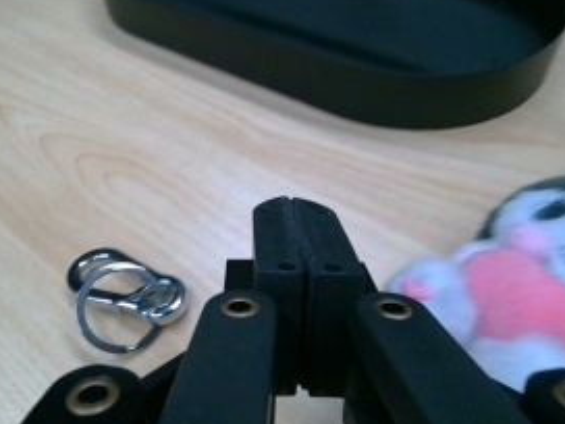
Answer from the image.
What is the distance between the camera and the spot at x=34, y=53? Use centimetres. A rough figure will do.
Approx. 28 centimetres.
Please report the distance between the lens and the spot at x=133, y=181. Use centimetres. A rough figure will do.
Approx. 20 centimetres.
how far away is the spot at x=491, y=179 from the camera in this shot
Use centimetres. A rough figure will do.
Approx. 19 centimetres.
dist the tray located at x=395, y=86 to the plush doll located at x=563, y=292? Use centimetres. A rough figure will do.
Approx. 11 centimetres.
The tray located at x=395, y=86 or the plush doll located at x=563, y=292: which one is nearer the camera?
The plush doll.
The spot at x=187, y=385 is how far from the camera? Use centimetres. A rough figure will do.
Approx. 6 centimetres.
